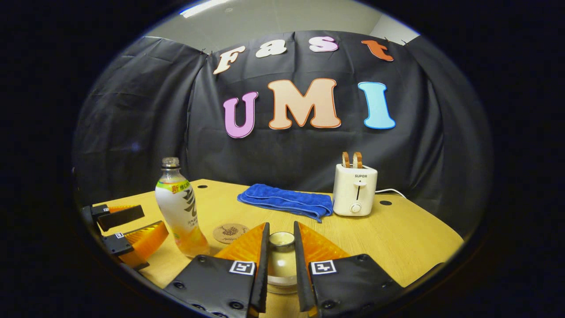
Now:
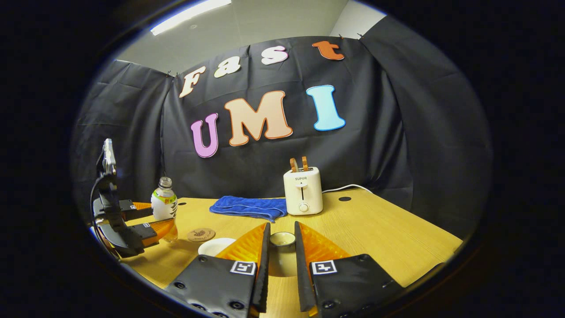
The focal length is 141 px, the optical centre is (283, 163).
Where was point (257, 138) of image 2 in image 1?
[301, 124]
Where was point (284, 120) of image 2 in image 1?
[333, 110]
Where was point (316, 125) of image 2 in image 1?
[366, 121]
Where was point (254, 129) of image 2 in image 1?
[300, 114]
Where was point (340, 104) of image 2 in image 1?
[391, 105]
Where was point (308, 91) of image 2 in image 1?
[360, 85]
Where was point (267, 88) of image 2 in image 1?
[316, 75]
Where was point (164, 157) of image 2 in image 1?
[189, 133]
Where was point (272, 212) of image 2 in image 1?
[318, 210]
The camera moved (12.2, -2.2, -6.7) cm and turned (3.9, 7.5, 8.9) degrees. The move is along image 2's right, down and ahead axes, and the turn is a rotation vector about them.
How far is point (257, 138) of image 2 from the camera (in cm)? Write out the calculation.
Match in image 1: (301, 124)
Lens distortion: too large to triangulate
Estimated depth ≈ 79.7 cm
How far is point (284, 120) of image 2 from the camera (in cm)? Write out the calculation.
Match in image 1: (333, 110)
Lens distortion: too large to triangulate
Estimated depth ≈ 77.4 cm
